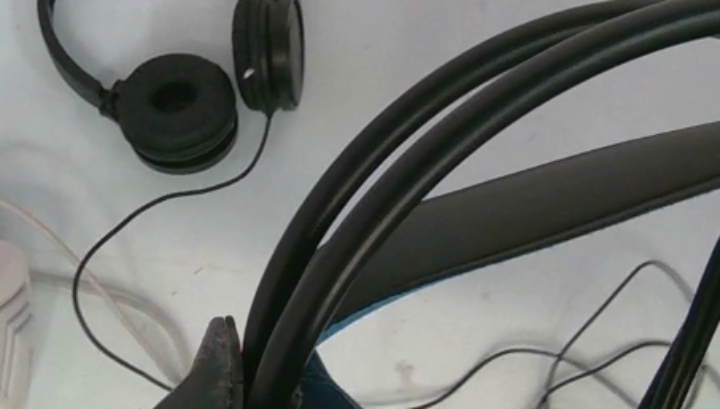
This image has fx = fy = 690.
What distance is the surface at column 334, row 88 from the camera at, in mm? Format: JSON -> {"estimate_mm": 453}
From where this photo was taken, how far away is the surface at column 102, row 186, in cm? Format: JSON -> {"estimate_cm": 39.4}
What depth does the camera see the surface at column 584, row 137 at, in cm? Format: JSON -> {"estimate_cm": 49.3}
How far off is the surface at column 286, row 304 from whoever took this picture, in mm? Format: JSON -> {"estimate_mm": 106}
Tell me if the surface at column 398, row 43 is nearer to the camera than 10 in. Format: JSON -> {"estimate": false}
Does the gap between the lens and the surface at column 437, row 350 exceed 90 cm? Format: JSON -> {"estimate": false}
